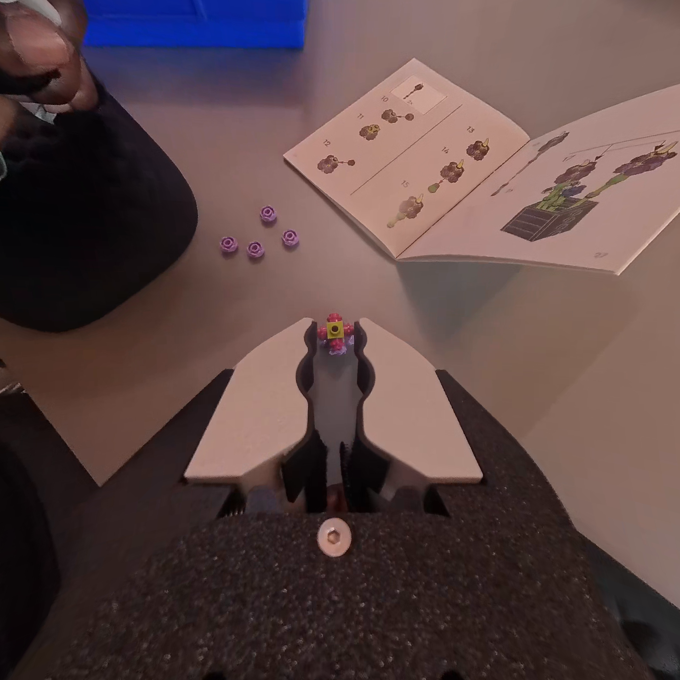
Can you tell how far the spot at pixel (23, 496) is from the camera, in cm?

about 14.1 centimetres

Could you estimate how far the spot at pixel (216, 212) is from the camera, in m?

about 0.176 metres

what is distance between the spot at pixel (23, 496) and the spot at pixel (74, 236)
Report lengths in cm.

about 13.6 centimetres

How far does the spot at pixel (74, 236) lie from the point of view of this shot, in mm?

about 156 millimetres

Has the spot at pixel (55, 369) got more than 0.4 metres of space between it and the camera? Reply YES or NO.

NO

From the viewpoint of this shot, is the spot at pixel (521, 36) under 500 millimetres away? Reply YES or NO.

YES

